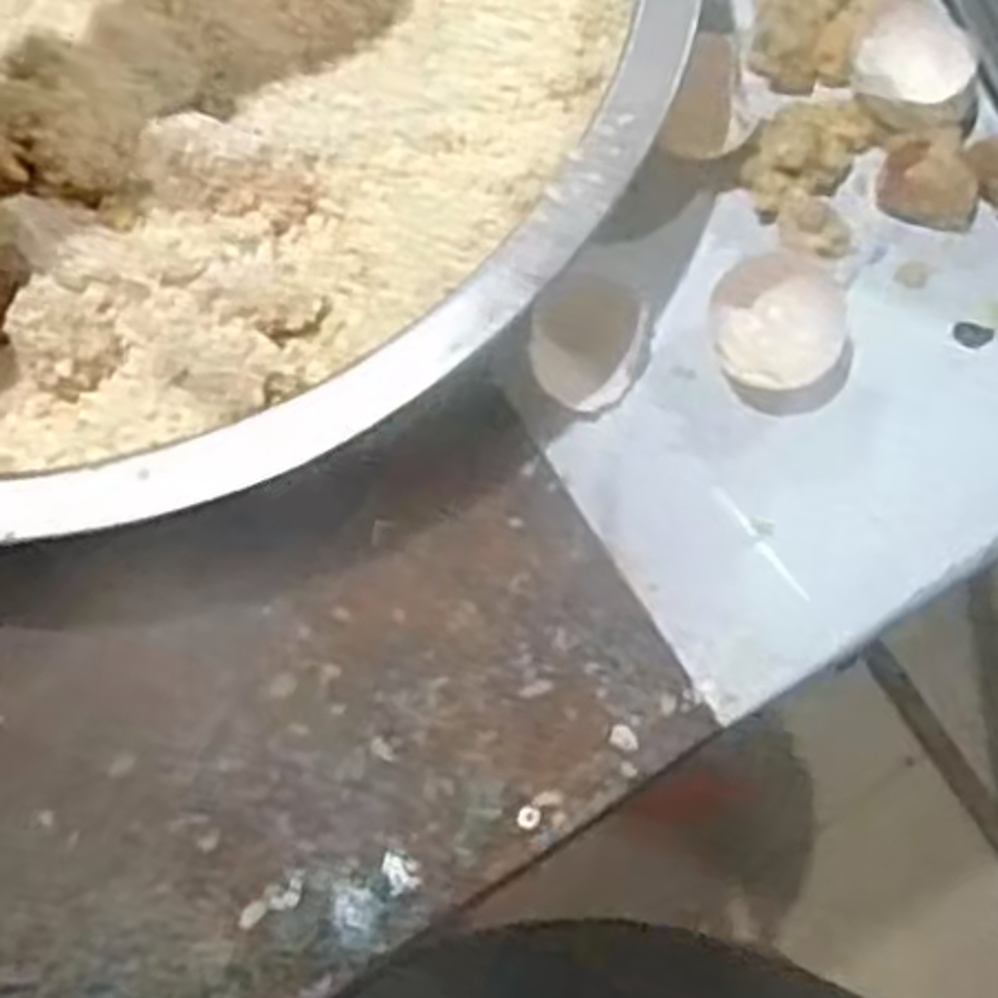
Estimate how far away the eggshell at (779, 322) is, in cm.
42.5
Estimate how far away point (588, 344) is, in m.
0.414
